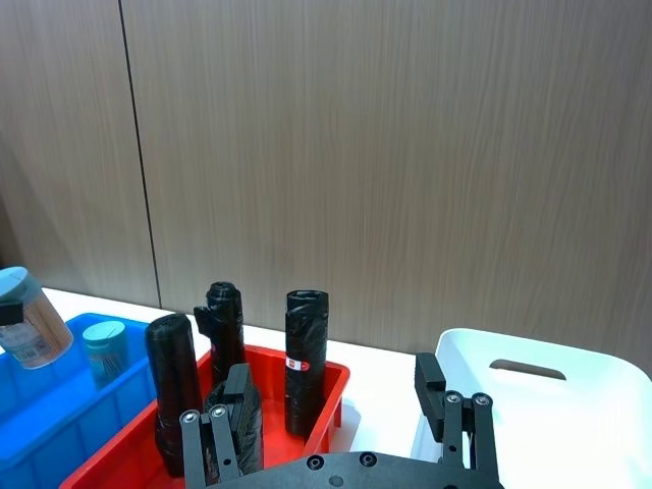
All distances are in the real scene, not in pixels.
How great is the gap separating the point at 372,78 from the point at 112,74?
420mm

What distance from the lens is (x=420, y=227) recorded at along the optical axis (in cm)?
56.0

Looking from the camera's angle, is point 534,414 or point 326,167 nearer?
point 534,414

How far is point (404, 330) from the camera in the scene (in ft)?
2.017

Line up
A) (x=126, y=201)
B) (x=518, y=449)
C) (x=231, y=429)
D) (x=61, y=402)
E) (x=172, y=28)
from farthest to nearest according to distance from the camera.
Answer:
(x=126, y=201) → (x=172, y=28) → (x=61, y=402) → (x=518, y=449) → (x=231, y=429)

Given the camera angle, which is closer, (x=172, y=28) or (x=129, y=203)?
(x=172, y=28)

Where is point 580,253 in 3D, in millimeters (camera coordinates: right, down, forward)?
(326, 10, 506)

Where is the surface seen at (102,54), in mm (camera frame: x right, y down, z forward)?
(-350, -302, 628)

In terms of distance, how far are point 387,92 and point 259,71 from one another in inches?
7.31

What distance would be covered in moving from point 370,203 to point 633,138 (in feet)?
1.038

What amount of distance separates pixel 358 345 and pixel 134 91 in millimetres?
541

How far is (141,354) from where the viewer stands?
0.546 meters

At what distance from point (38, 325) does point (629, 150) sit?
24.94 inches

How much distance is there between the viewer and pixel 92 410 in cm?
40.1

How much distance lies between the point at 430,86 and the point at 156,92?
41.5cm

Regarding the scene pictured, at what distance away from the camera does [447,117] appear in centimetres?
50.7

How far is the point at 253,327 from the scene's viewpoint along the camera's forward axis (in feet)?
2.289

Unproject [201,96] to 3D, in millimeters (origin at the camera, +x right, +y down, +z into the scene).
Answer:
(-185, -225, 603)

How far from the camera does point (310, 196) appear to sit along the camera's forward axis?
0.596 meters

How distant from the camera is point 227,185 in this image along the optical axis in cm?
63.3

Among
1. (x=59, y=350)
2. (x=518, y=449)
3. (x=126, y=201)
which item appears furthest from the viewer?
(x=126, y=201)

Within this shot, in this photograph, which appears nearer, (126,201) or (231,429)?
(231,429)

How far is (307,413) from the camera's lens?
0.437 m
